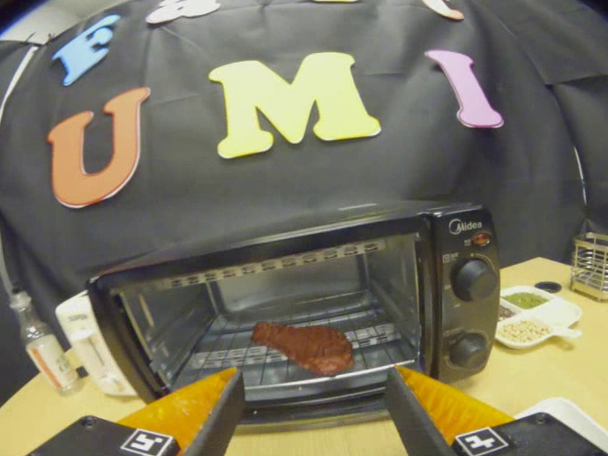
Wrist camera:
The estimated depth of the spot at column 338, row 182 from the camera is 56.9 centimeters.
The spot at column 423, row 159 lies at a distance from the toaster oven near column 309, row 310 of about 44.9 centimeters.
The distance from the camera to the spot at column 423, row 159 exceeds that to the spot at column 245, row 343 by 27.2 centimeters.
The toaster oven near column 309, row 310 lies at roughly 37.6 centimeters from the camera.
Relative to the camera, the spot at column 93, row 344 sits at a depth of 23.8 centimeters.
